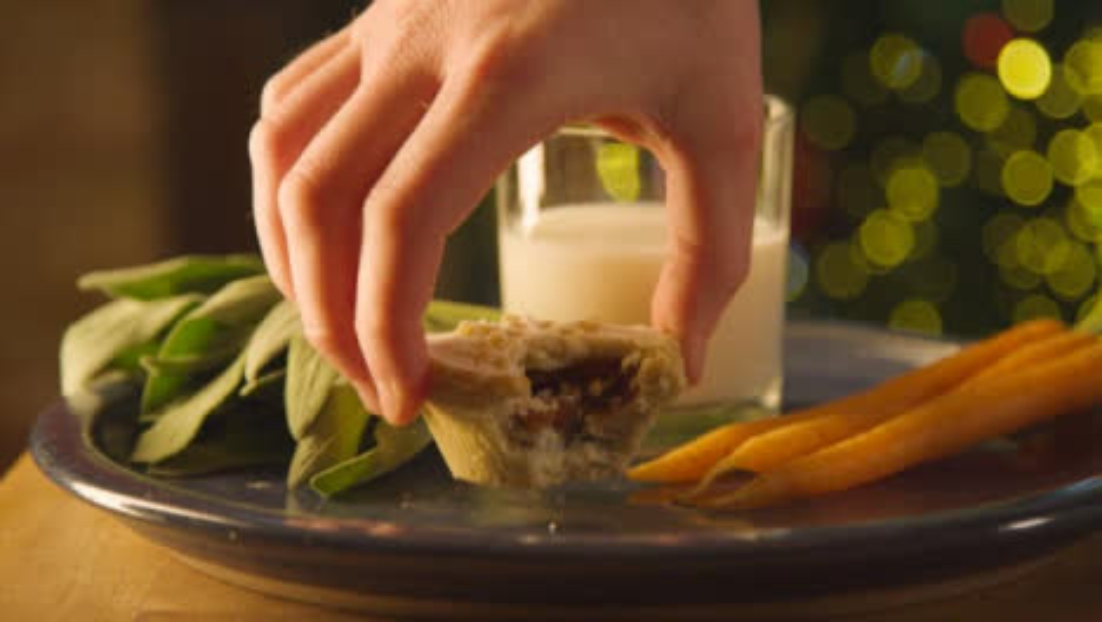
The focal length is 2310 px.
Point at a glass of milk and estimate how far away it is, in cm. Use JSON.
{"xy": [622, 250], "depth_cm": 62.8}
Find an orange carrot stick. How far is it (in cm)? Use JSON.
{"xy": [870, 399], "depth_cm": 59.8}
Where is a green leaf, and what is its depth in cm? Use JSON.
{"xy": [173, 276], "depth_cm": 64.5}
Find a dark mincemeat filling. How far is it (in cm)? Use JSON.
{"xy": [575, 396], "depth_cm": 54.7}
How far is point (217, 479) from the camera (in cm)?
56.2
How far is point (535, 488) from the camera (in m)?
0.55
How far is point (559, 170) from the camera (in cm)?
63.7
